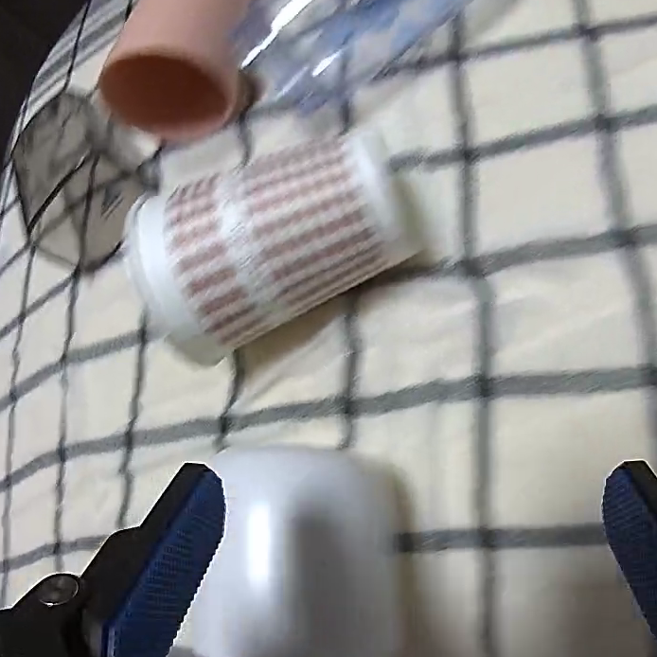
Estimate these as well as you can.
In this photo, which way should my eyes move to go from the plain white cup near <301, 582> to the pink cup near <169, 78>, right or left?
left
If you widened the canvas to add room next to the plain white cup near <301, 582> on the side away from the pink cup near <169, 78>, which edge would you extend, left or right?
right
